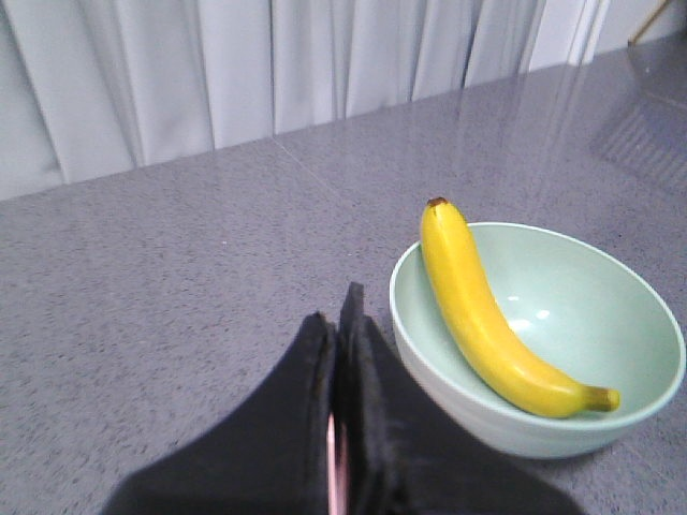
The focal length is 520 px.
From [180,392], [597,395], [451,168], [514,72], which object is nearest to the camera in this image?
[597,395]

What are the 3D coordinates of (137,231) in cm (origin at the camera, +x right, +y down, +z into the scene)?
(-22.6, -0.3, 57.9)

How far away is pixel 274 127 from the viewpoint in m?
0.775

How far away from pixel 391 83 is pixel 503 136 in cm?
19.6

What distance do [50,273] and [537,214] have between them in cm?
54.0

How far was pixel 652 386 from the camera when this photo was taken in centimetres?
33.6

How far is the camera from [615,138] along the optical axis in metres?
0.824

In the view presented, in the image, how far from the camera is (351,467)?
86 mm

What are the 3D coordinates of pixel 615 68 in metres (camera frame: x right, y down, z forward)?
(0.559, -0.342, 1.095)

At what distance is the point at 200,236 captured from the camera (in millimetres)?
576

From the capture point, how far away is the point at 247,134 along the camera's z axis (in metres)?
0.750

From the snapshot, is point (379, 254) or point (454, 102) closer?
point (379, 254)

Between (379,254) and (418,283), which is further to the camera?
(379,254)

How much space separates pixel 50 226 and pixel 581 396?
0.539 metres

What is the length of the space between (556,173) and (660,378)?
1.446 ft

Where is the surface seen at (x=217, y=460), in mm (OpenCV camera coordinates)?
(-15, 27, 62)

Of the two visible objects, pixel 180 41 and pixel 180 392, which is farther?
pixel 180 41

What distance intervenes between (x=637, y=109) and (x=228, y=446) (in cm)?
102.8

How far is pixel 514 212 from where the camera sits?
0.645m

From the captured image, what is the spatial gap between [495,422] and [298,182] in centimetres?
43.6

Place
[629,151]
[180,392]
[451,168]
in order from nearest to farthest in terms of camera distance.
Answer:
[180,392] → [451,168] → [629,151]

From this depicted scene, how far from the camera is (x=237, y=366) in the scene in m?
0.436

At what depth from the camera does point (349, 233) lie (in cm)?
59.4
